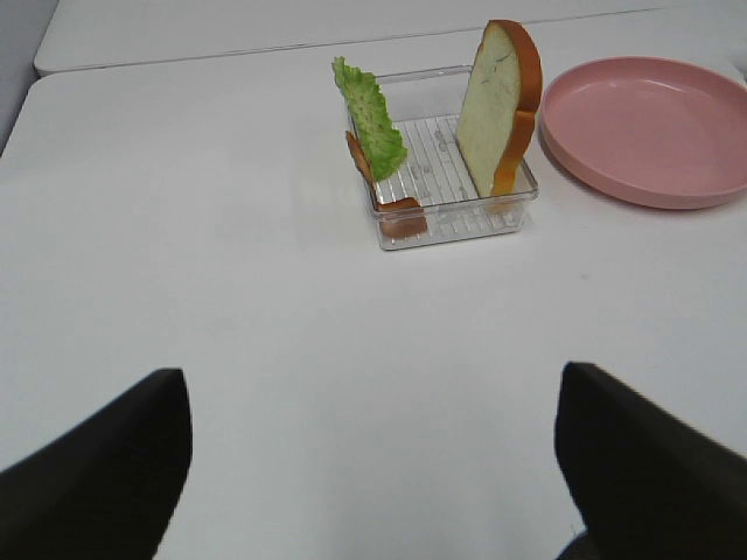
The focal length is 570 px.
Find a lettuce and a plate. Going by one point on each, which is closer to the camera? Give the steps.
Lettuce: at (382, 145), depth ≈ 50.3 cm
Plate: at (649, 131), depth ≈ 56.7 cm
Compare the depths: 50.3 < 56.7
Closer to the camera: lettuce
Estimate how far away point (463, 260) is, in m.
0.472
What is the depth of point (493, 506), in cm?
34.4
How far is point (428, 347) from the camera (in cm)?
41.8
